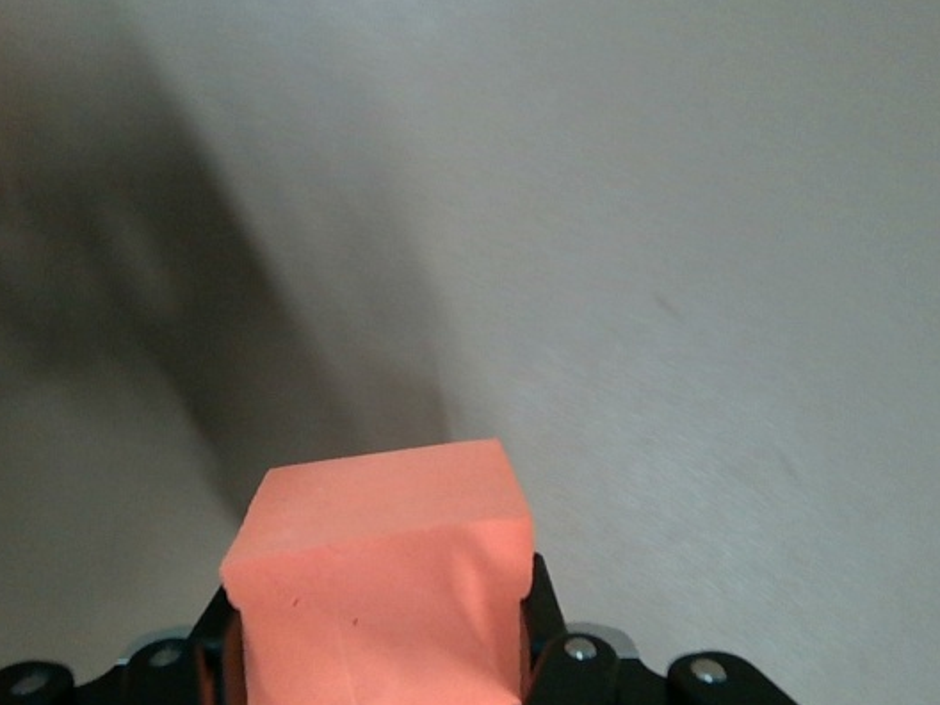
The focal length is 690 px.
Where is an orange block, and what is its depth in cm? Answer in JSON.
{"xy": [380, 570], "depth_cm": 12.9}
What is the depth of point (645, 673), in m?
0.11
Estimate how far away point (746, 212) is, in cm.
21.8
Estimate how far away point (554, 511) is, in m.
0.23
